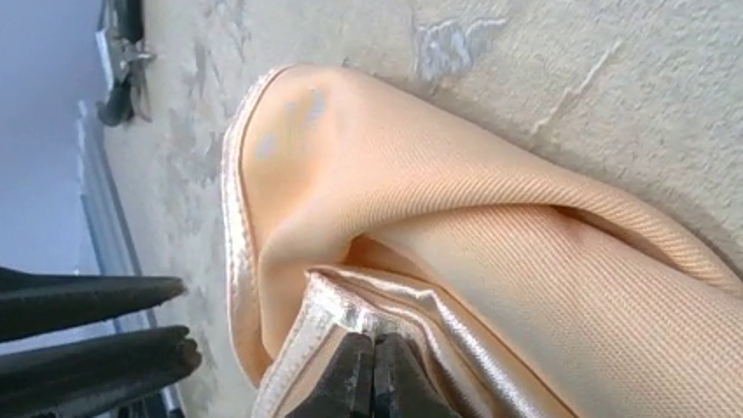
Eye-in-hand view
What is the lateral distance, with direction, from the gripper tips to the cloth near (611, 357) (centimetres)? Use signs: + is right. +3.2
